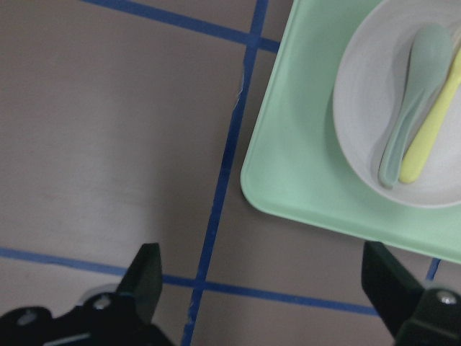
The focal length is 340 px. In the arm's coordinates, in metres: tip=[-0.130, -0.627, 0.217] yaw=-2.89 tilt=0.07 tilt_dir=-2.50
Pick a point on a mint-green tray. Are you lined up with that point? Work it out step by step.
Mint-green tray: pixel (298, 178)
Spot straight below the gripper: (242, 185)
Offset right in the picture ≈ 0.053 m
Offset up in the picture ≈ 0.004 m
Picture right, in the arm's axes = (cos(yaw), sin(yaw)) = (cos(-2.89), sin(-2.89)) = (-0.969, -0.249)
Picture up, in the arm's axes = (-sin(yaw), cos(yaw)) = (0.249, -0.969)
Move = offset right · picture right + offset up · picture up = 0.053 · (-0.969, -0.249) + 0.004 · (0.249, -0.969) = (-0.050, -0.017) m
Goal = tip + move = (-0.130, -0.627) + (-0.050, -0.017) = (-0.180, -0.644) m
Length of the move = √((-0.050)² + (-0.017)²) = 0.053 m
Lined up (within 0.02 m)? 0.053 ≥ 0.02, so no
